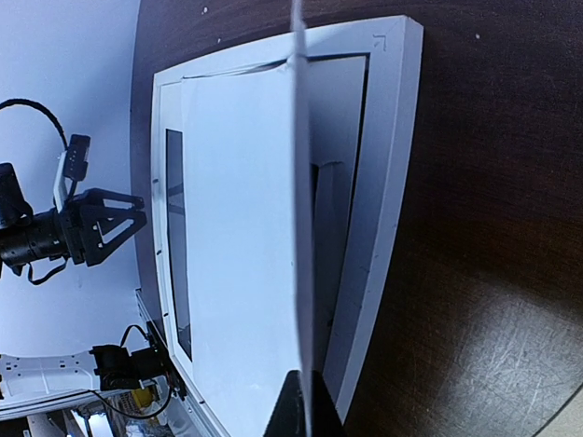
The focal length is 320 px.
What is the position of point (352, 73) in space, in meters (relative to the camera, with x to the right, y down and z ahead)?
(0.025, -0.060, 0.120)

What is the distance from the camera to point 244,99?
0.633 ft

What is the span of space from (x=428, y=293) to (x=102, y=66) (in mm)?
701

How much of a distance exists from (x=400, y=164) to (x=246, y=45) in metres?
0.130

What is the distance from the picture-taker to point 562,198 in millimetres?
75

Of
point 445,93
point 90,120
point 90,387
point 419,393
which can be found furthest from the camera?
point 90,120

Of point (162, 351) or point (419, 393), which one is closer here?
point (419, 393)

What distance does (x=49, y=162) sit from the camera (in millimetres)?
514

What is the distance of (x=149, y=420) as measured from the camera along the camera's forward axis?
847 millimetres

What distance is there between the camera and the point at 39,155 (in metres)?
0.494

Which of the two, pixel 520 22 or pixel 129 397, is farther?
pixel 129 397

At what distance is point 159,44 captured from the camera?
1.188 ft

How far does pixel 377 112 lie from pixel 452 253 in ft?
0.204

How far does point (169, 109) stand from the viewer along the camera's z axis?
1.027 ft

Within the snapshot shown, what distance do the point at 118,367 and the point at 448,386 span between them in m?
0.574

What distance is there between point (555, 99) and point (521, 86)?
1.3cm

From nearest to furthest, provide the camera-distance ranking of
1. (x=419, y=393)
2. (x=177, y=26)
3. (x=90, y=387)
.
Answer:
(x=419, y=393) < (x=177, y=26) < (x=90, y=387)

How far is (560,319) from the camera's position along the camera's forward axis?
3.05 inches

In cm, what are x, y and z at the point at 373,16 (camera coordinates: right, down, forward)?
(3.7, -9.1, 11.9)

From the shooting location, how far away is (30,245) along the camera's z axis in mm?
288

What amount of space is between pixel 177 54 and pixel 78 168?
172mm

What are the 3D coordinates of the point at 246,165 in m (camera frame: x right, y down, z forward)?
(-0.029, -0.034, 0.200)
